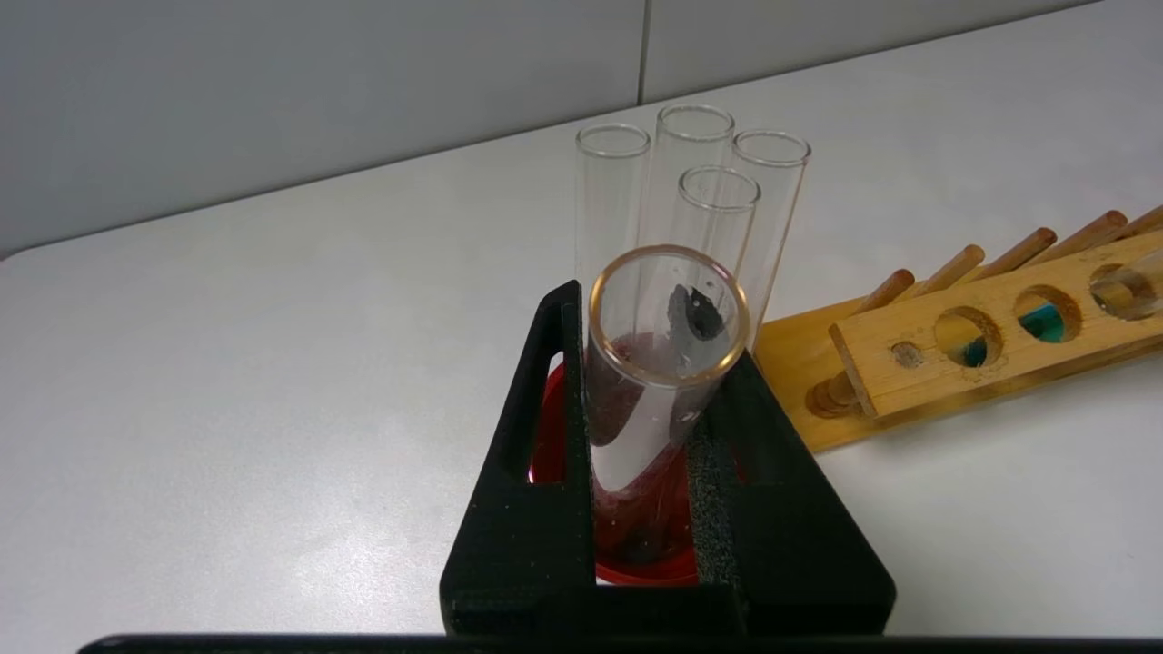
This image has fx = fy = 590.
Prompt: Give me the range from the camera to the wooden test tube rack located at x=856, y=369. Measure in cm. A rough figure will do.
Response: ~19 cm

